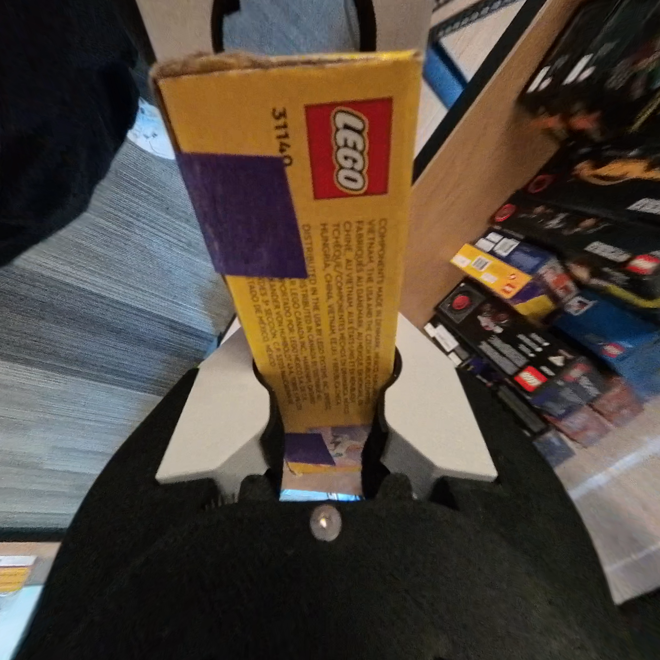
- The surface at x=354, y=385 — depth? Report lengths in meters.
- ~0.090 m
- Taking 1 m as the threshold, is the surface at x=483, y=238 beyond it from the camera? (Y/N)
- N
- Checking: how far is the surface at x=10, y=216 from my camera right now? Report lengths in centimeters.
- ~18.6 cm
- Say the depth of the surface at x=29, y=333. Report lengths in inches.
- ~41.5 in
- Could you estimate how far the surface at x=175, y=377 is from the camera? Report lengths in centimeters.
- ~134.1 cm
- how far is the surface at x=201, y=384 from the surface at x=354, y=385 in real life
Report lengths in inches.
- ~1.9 in
